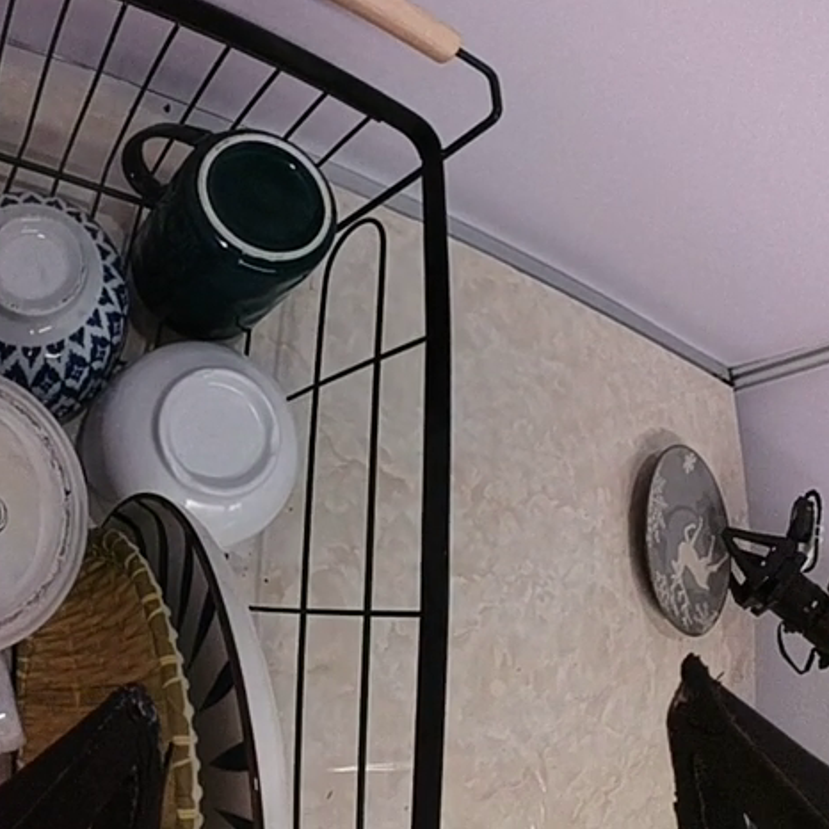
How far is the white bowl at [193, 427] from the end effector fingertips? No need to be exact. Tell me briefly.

The distance from the fingertips to the white bowl at [193, 427] is 20 cm.

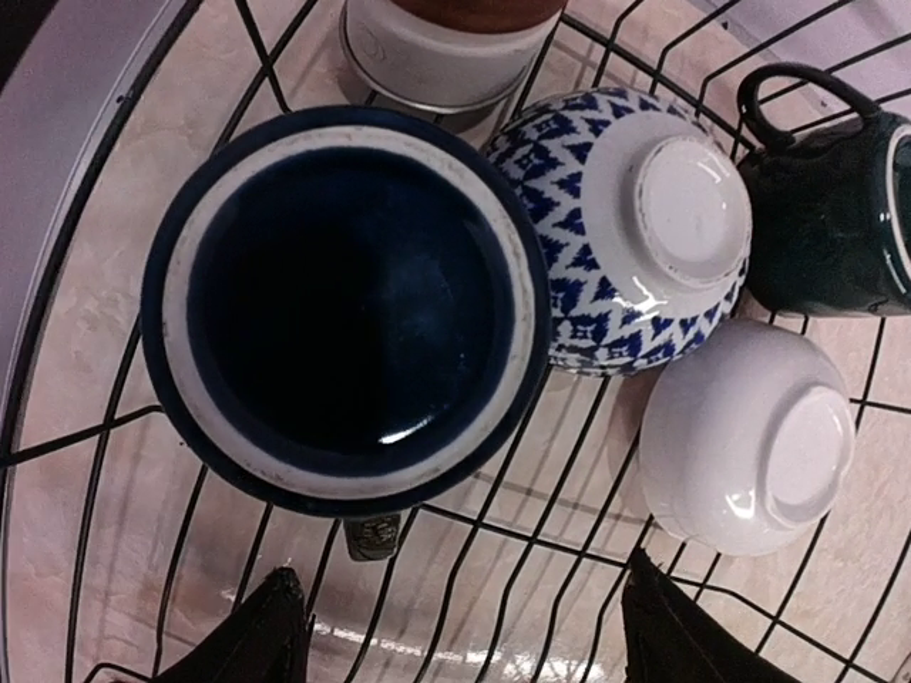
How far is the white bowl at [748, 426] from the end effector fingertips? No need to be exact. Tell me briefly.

The distance from the fingertips to the white bowl at [748, 426] is 13 cm.

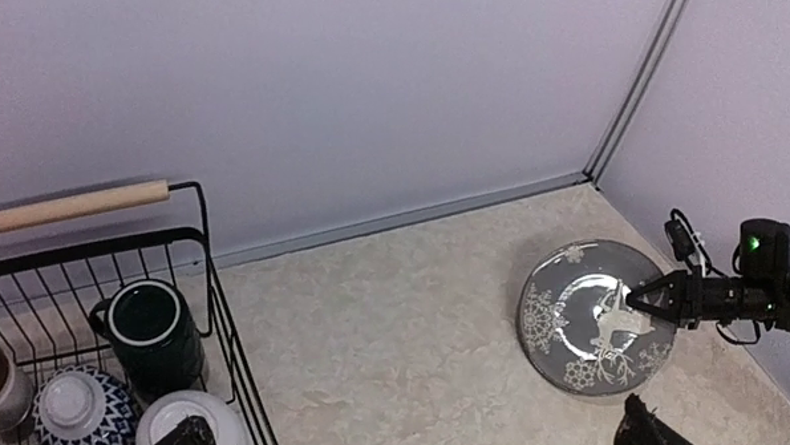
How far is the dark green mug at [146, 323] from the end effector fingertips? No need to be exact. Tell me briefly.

The distance from the fingertips to the dark green mug at [146, 323] is 35 cm.

